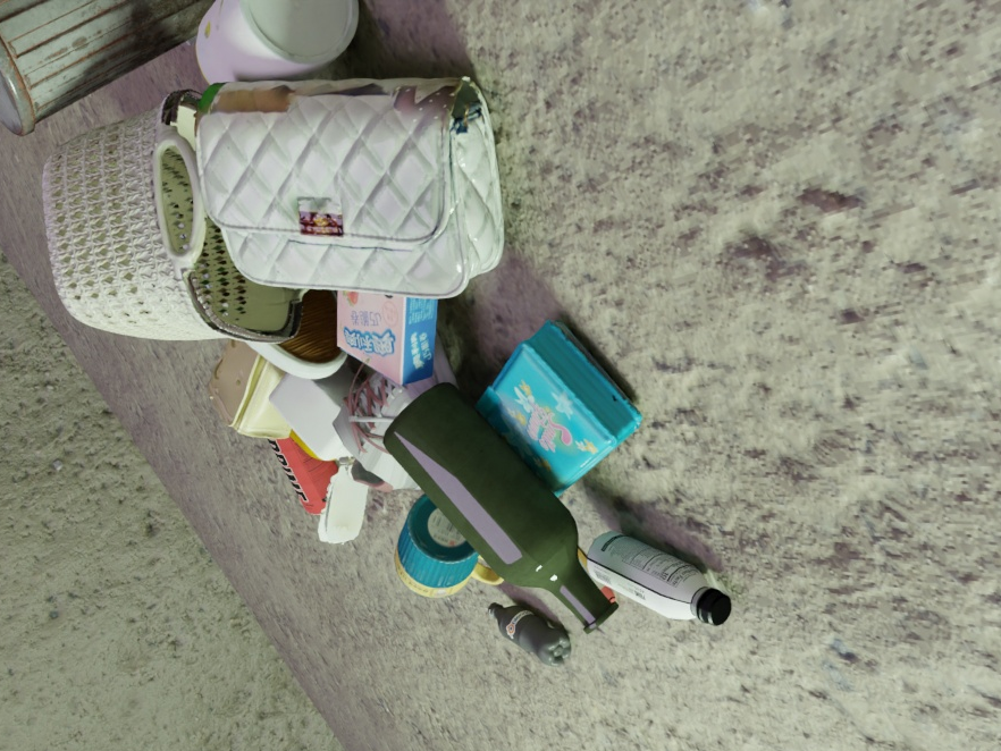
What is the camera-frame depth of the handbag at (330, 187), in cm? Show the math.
Edges: (201, 187), (501, 187)
Real size across the view: about 19.2 cm
Size in pixels = 501 - 201 = 300 px
Focal length: about 1040 px
Distance = focal length * real size / size in pixels = 1040 * 19.2 / 300 = 66.6 cm
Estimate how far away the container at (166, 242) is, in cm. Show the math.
Edges: (57, 293), (301, 293)
Real size across the view: about 19.5 cm
Size in pixels = 301 - 57 = 244 px
Distance = focal length * real size / size in pixels = 1040 * 19.5 / 244 = 83.1 cm
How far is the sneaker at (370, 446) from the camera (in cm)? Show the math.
Edges: (438, 343), (389, 492)
Real size across the view: about 13.3 cm
Size in pixels = sqrt((438 - 389)^2 + (492 - 343)^2) = 157 px
Distance = focal length * real size / size in pixels = 1040 * 13.3 / 157 = 88.1 cm
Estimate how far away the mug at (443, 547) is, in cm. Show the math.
Edges: (423, 495), (499, 584)
Real size across the view: about 11.6 cm
Size in pixels = sqrt((499 - 423)^2 + (584 - 495)^2) = 117 px
Distance = focal length * real size / size in pixels = 1040 * 11.6 / 117 = 103.1 cm
